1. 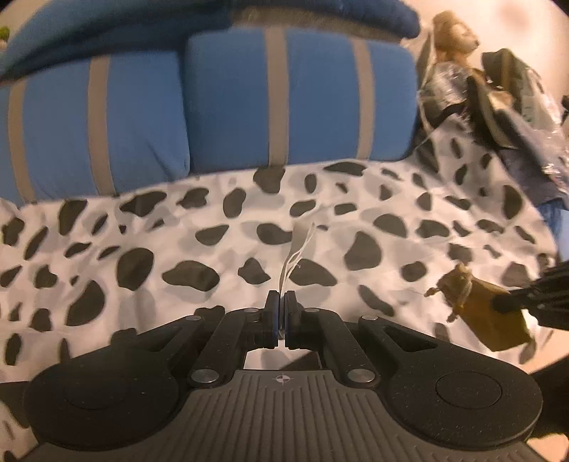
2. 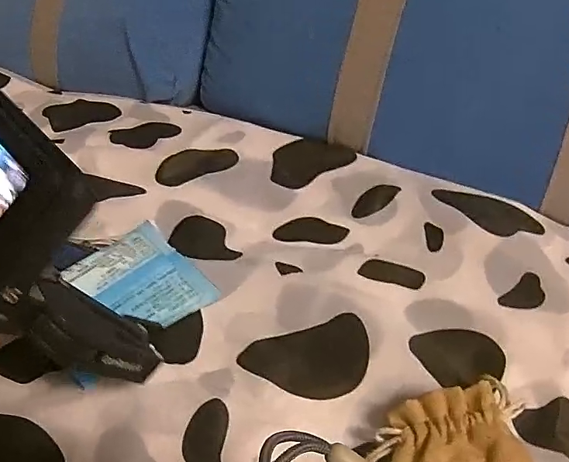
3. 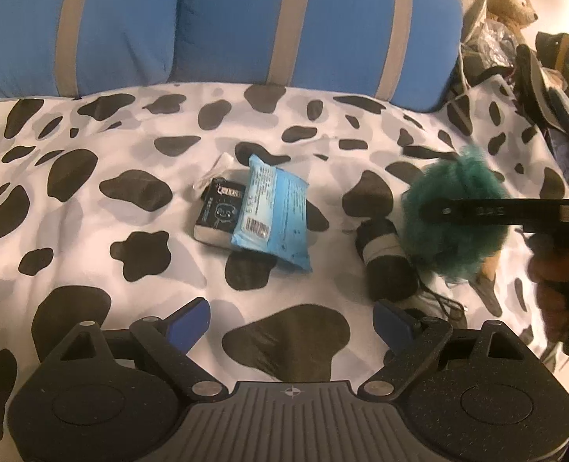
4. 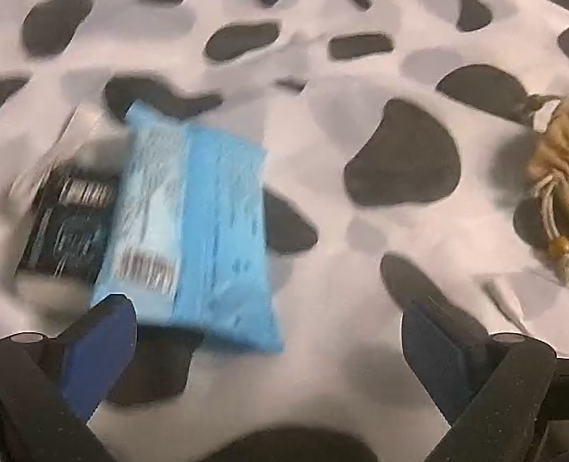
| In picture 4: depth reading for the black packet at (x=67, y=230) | 24.6 cm |
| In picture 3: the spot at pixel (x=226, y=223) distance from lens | 25.9 cm |
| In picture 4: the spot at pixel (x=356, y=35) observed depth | 41.3 cm |
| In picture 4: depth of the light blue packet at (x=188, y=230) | 25.3 cm |
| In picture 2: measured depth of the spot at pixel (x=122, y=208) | 48.5 cm |
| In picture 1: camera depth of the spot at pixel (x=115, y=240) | 41.9 cm |
